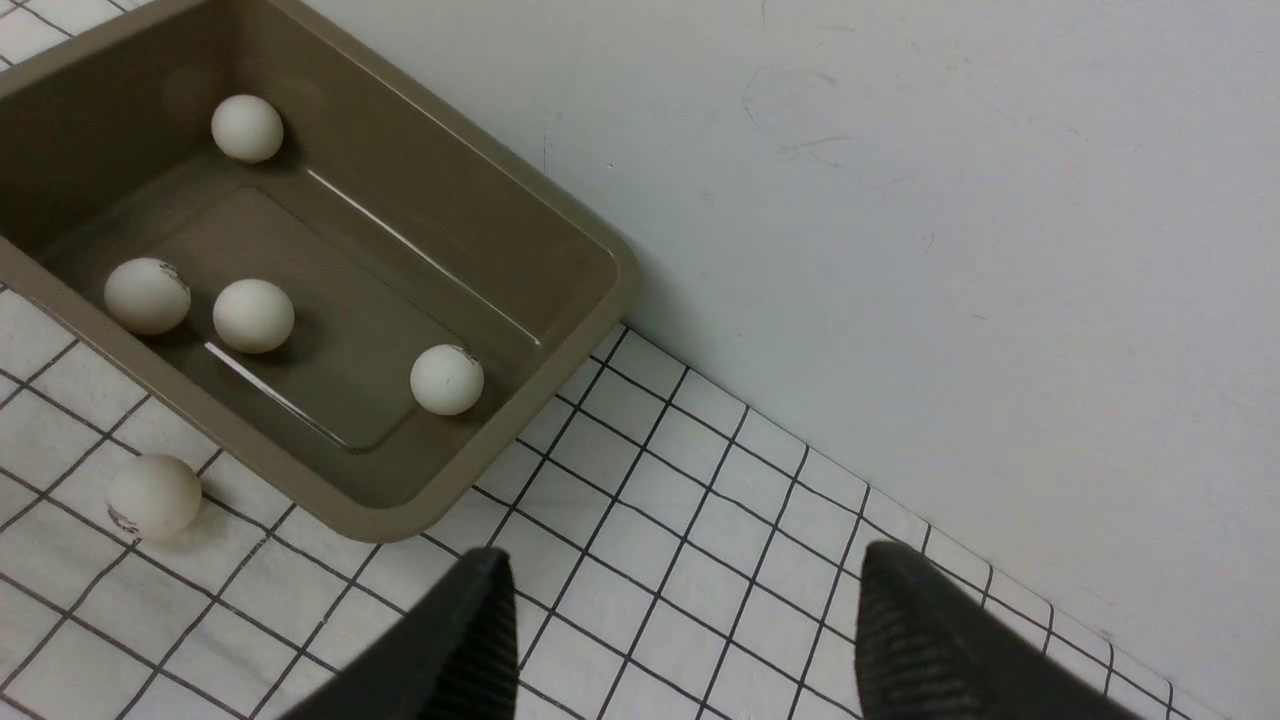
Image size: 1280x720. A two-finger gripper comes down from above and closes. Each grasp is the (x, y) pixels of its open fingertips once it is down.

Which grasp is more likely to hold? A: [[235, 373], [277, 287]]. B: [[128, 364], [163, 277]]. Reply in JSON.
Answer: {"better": "A", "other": "misses"}

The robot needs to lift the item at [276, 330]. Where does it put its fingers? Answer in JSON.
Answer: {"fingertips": [[194, 331], [313, 326]]}

